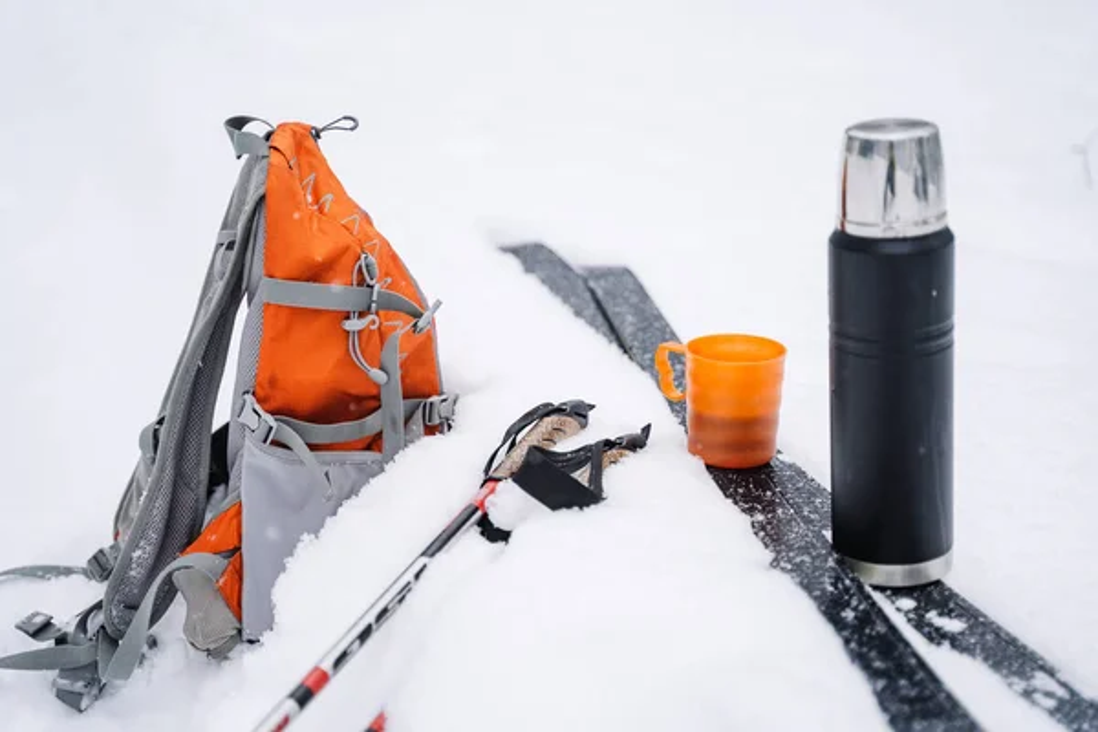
Input: Can you measure the black thermos at column 893, row 357 to the chrome thermos cup lid at column 892, row 180? (in millimetres) Answer in a sentence.
Output: It's about 109 millimetres.
Input: How much jaw opening does the chrome thermos cup lid at column 892, row 180 require? (in millimetres) Tell me briefly.
Output: Somewhere near 71 millimetres.
Input: What is the real-world size of the black thermos at column 893, row 357 at its longest? (in millimetres) Tell me briefly.
Output: Probably 286 millimetres.
Input: Which of the orange mug at column 727, row 396 or the chrome thermos cup lid at column 892, row 180 is the shorter distance from the camera? Tell me briefly.
Output: Should be the chrome thermos cup lid.
Input: How wide is the black thermos at column 893, row 357 where the fingers would close on it? (in millimetres) Tell me briefly.
Output: Probably around 74 millimetres.
Input: I'm curious how wide the orange mug at column 727, row 396 is. (in millimetres) Tell me briefly.
Output: Maybe 77 millimetres.
